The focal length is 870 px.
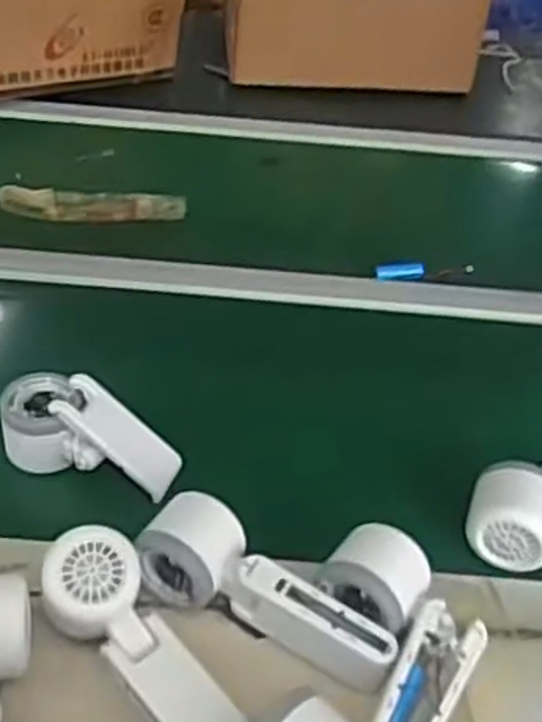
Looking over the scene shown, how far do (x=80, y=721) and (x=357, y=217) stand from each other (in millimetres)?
733

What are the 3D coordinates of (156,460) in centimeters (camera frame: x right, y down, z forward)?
(-8.3, 7.1, 62.8)

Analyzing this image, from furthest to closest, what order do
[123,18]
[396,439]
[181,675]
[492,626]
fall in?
[123,18] → [396,439] → [492,626] → [181,675]

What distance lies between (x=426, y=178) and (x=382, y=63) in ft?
0.72

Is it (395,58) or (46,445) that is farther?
(395,58)

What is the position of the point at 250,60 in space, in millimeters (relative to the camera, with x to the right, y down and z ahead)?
(-28, -411, 1193)

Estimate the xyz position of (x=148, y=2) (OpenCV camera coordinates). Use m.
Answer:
(-0.159, -0.465, 1.124)

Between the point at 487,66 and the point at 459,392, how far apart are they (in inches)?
27.17

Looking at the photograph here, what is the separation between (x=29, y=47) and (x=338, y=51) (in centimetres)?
41.4

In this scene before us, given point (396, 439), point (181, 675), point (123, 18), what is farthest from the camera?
point (123, 18)

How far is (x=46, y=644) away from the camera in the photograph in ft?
1.75

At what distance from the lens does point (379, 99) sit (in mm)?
1253

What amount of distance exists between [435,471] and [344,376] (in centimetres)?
11.2

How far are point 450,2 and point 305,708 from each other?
982mm

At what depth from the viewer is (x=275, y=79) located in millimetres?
1204

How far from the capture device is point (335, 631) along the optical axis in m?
0.52

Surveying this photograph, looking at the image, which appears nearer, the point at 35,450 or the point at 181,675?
the point at 181,675

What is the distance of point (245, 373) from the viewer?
774 millimetres

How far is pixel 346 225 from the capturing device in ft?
3.57

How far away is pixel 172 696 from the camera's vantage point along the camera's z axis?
1.596 feet

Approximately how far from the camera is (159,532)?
536 mm

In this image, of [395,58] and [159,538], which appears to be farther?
[395,58]

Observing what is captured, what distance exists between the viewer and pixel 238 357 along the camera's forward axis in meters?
0.78
